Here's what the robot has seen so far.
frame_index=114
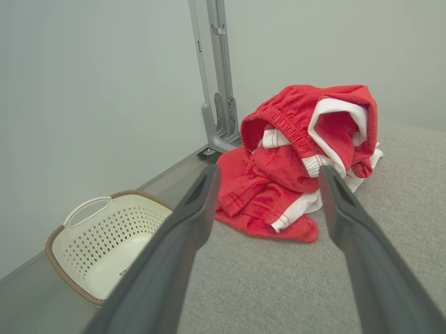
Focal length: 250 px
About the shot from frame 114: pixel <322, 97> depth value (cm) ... 24
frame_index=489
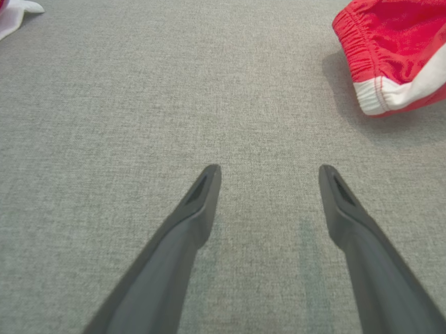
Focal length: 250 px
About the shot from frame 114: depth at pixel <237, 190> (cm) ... 31
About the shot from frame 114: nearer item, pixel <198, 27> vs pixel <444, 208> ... pixel <444, 208>
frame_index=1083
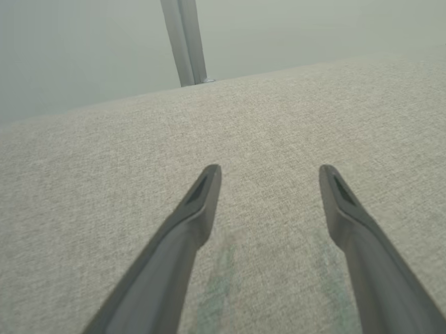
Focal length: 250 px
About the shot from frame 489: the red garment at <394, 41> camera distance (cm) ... 15
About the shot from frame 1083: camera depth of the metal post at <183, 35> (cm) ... 56
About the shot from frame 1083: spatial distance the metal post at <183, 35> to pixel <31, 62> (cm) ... 30
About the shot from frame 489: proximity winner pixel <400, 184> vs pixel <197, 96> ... pixel <400, 184>
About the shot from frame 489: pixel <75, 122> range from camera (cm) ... 17
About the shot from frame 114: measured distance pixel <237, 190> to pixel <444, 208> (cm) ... 24
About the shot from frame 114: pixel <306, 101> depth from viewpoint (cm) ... 25
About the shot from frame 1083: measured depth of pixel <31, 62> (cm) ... 51
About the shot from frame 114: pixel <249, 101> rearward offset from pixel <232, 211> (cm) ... 68
